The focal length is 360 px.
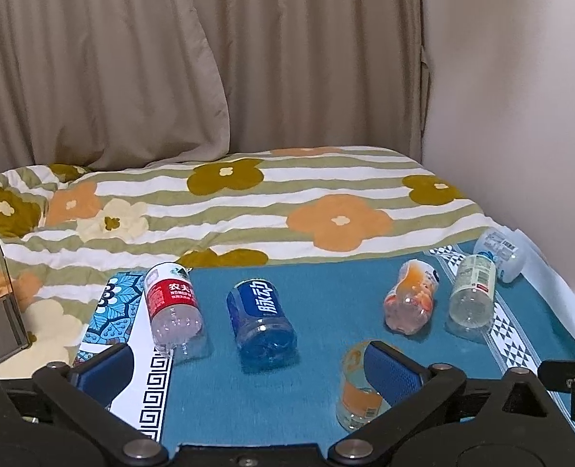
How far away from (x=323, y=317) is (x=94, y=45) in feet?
4.510

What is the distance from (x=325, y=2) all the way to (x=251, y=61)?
16.26 inches

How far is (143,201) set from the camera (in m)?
1.121

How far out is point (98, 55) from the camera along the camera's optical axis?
1.166 m

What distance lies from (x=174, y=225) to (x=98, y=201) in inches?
13.93

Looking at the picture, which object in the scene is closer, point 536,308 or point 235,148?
point 536,308

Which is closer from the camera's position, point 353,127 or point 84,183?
point 84,183

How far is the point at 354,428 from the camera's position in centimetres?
29.8

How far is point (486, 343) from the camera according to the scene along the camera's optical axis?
0.391m

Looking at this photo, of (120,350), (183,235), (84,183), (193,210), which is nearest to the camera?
(120,350)

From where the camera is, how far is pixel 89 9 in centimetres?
106.0

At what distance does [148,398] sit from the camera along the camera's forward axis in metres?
0.335

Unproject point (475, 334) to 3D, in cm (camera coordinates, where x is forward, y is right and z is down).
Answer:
(39.8, 24.2, 12.1)

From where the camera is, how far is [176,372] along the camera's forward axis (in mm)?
367

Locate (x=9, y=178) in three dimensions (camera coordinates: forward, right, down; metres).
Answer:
(1.132, -1.117, -0.257)

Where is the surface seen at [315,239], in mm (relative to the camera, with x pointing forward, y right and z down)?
(922, 71, 14)

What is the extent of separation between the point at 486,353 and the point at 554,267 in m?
0.739

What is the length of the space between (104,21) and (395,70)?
1244 millimetres

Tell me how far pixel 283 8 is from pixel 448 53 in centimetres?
67.9

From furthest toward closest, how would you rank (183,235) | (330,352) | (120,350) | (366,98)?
(366,98)
(183,235)
(330,352)
(120,350)

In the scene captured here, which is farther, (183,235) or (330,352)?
(183,235)

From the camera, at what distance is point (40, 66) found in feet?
3.681

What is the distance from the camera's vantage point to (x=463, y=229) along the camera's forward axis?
87.8cm
